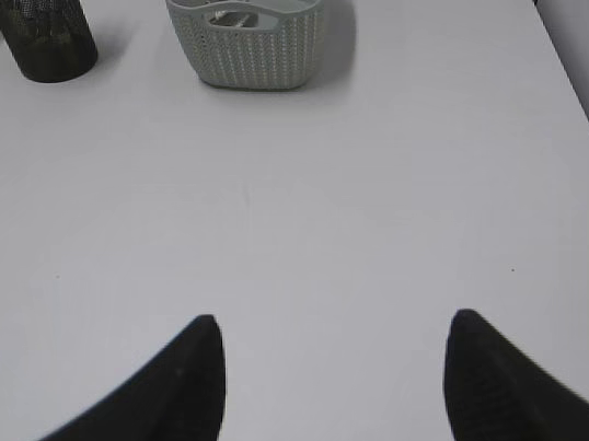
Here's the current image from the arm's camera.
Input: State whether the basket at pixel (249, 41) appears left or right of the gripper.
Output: left
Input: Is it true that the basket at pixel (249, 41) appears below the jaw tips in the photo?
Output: no
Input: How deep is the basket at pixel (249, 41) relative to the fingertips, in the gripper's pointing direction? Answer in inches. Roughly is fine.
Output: 16
